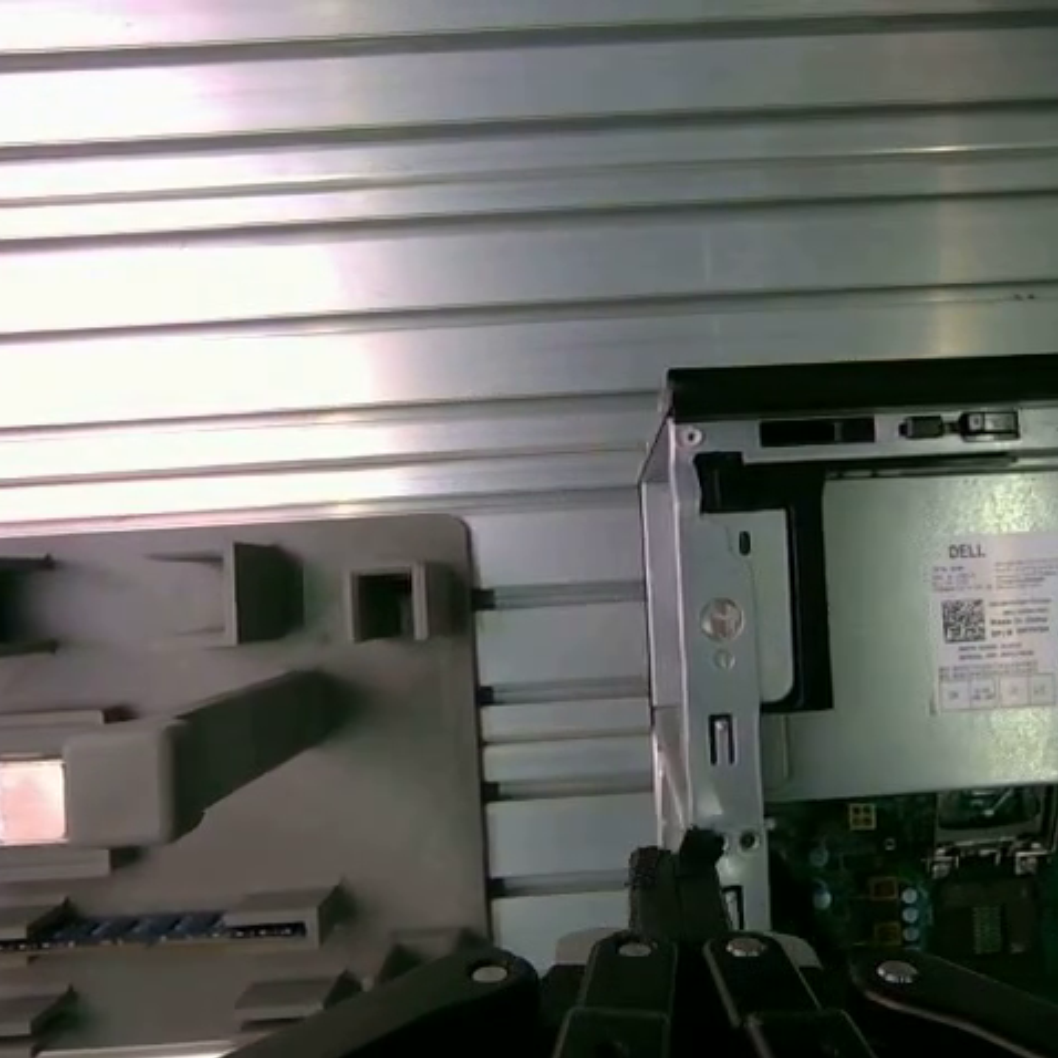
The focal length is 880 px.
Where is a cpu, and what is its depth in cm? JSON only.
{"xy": [25, 804], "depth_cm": 34.1}
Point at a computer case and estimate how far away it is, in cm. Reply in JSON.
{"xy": [689, 576], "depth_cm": 19.6}
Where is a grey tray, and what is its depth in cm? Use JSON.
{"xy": [410, 751], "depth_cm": 35.9}
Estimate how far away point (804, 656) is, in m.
0.198
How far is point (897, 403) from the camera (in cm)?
20.1
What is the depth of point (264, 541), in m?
0.363
